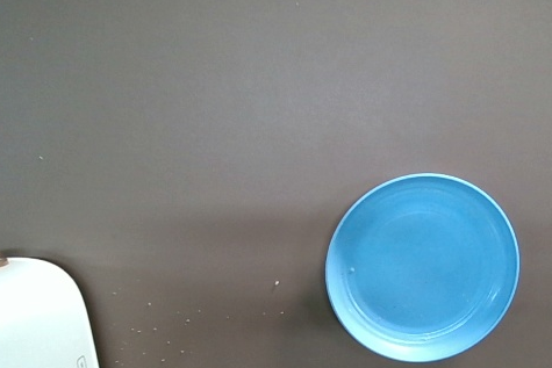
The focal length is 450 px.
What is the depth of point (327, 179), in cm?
45.5
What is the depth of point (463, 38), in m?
0.434
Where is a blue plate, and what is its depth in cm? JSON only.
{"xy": [422, 264], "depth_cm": 47.5}
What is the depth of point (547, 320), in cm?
50.5
